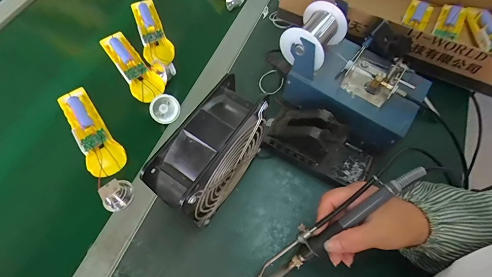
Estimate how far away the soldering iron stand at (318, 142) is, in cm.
39.9
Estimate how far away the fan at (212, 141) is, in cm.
34.5
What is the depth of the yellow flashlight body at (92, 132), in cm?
42.4
